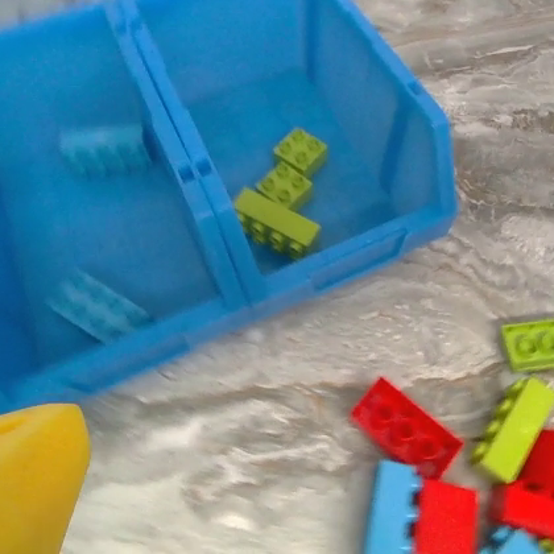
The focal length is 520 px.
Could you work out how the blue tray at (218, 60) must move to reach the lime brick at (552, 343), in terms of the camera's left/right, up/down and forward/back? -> Right 247 mm; down 223 mm; back 79 mm
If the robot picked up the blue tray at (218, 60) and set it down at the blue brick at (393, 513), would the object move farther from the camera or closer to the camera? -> Closer
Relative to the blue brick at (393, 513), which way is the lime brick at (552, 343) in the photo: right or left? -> Right
